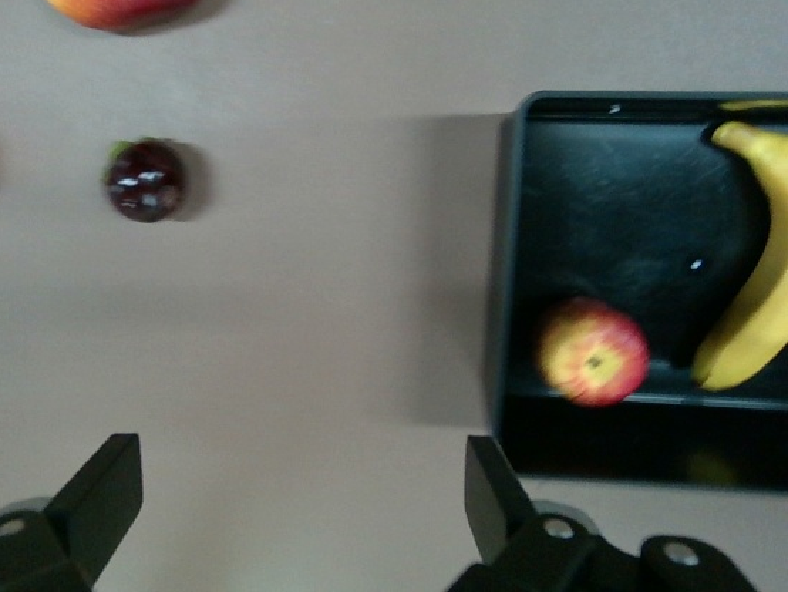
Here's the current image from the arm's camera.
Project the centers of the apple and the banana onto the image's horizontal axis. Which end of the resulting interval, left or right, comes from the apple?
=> Left
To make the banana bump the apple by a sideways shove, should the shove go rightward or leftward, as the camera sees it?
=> Leftward
